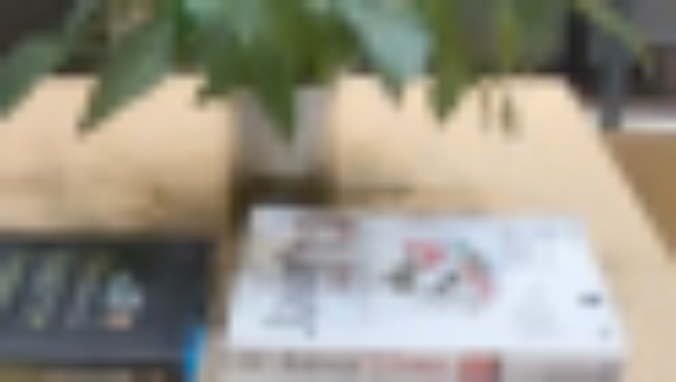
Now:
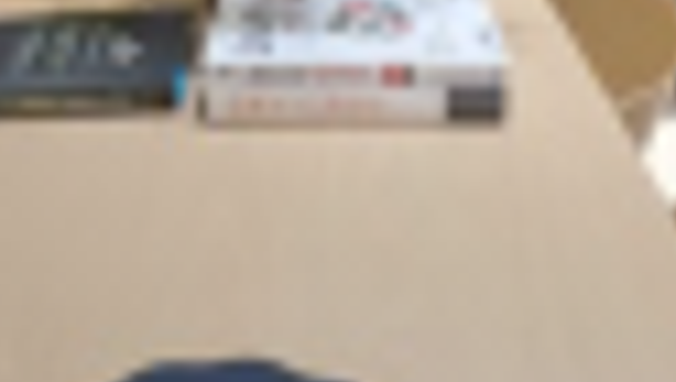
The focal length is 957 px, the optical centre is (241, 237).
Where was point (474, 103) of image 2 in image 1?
out of view
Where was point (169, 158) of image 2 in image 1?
out of view
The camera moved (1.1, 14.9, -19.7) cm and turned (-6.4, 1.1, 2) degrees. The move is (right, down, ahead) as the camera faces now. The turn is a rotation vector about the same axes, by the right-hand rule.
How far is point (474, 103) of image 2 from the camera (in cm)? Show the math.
Same point in image 1: out of view, so can't triangulate
Depth ≈ 80.7 cm
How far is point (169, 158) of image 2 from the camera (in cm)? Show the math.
Same point in image 1: out of view, so can't triangulate
Depth ≈ 78.9 cm
